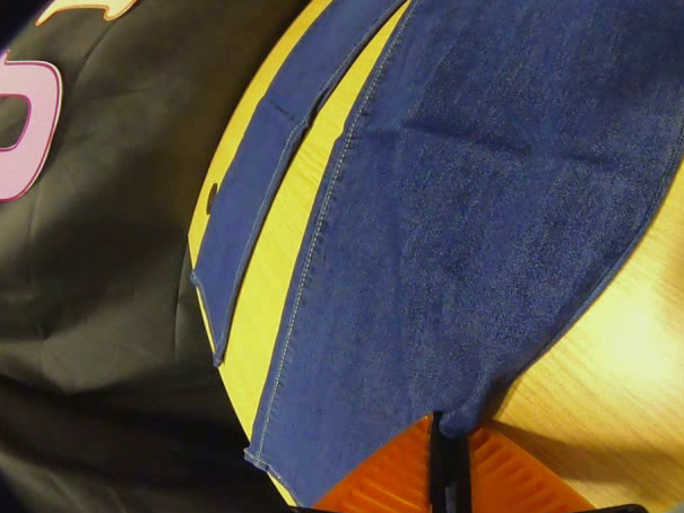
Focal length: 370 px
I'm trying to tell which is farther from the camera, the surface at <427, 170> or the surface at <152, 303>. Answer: the surface at <152, 303>
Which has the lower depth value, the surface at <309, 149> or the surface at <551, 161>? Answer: the surface at <551, 161>
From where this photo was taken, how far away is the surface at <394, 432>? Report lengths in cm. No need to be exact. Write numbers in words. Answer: sixteen centimetres
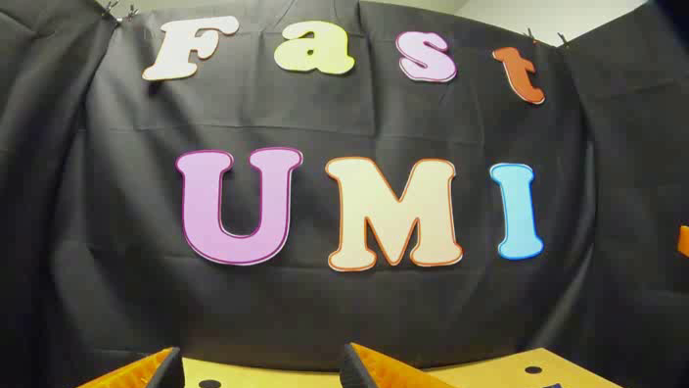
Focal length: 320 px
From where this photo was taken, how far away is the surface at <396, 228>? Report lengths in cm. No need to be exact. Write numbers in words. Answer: seventy-eight centimetres
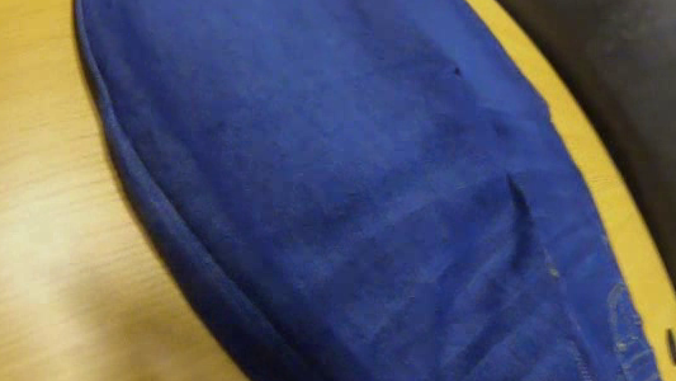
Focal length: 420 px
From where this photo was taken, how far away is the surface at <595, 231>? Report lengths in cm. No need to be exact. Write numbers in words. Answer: thirty-one centimetres
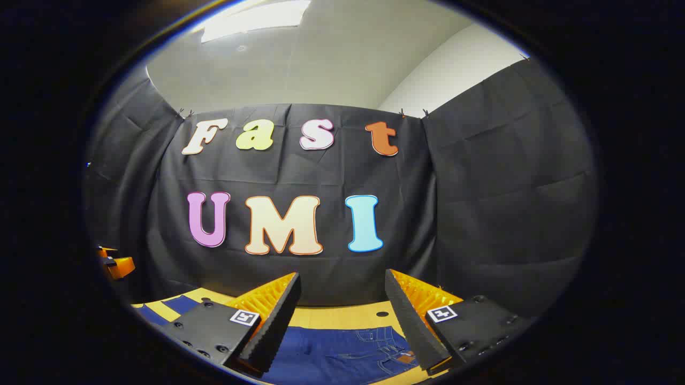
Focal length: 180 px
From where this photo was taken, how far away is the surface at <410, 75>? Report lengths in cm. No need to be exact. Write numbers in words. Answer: one hundred fifty-five centimetres
